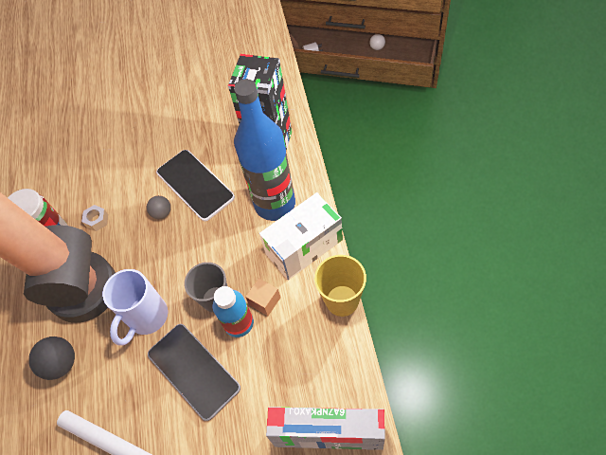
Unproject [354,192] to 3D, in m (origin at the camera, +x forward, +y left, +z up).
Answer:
(1.910, -0.166, 0.111)

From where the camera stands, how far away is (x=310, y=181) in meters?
1.081

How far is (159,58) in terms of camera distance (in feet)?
4.163

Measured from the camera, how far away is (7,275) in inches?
41.11

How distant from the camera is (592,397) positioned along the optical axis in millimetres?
1542

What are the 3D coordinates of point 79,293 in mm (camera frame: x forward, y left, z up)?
(910, 344, -101)

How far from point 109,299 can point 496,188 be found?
4.410 ft

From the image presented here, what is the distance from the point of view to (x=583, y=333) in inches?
63.98

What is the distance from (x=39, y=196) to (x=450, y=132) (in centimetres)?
139.8

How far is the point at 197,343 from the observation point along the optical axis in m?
0.942

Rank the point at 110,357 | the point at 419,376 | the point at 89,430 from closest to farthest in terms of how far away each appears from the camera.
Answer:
the point at 89,430, the point at 110,357, the point at 419,376

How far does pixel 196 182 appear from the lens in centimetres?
109.3

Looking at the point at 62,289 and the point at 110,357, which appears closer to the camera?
the point at 62,289

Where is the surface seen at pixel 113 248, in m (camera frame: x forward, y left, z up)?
(1.051, 0.337, -0.038)

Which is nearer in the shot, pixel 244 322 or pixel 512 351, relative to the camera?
pixel 244 322

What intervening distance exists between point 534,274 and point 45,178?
1.323 m

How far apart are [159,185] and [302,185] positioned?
26.9 centimetres

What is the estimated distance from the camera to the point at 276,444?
33.00 inches

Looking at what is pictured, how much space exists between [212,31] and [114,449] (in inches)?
34.21

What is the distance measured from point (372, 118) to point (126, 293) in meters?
1.304

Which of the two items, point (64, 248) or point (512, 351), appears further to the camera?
point (512, 351)

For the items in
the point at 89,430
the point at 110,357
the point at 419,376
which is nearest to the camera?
the point at 89,430

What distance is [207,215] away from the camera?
105.6 cm
